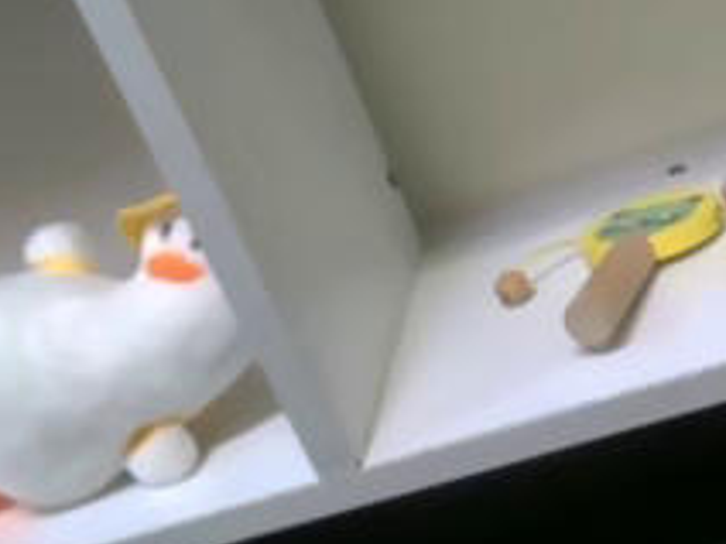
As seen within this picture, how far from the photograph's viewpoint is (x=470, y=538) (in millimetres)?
418

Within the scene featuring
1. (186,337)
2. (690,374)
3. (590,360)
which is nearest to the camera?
(690,374)

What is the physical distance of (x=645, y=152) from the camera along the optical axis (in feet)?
1.56

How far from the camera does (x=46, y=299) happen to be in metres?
0.36

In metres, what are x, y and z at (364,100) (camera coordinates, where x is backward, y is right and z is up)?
(-0.478, 0.003, 0.070)

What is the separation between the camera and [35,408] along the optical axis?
357 mm

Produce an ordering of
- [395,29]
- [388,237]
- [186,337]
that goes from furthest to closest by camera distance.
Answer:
[395,29]
[388,237]
[186,337]

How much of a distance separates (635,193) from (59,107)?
0.747 ft

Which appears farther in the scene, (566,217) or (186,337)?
(566,217)

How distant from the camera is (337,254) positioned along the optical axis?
1.217 feet

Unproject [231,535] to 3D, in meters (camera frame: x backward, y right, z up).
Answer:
(-0.338, -0.038, -0.079)

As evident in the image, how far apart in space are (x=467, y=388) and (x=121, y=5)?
0.14 metres

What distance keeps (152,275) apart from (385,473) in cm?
9.6

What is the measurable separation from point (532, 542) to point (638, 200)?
5.42 inches

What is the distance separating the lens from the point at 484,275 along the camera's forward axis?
42.1 centimetres

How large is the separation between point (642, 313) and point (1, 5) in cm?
27.1

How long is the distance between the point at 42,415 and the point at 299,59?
0.15 metres

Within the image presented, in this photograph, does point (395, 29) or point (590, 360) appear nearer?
point (590, 360)

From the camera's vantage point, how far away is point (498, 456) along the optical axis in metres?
0.31

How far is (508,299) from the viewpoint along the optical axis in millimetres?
388

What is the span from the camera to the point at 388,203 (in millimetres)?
453

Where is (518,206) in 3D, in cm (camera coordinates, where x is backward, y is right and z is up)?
(-47.8, 6.8, 2.7)

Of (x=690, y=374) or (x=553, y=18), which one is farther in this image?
(x=553, y=18)
